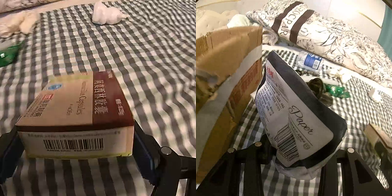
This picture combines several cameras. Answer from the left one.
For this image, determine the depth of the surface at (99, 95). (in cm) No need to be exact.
About 11 cm.

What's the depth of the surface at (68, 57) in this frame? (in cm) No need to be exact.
23 cm, roughly.

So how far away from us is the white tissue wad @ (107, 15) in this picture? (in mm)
Roughly 263 mm.

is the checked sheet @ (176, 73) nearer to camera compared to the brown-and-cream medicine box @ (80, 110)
No

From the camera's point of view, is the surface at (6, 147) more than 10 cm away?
No

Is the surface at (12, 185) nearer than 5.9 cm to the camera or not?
No

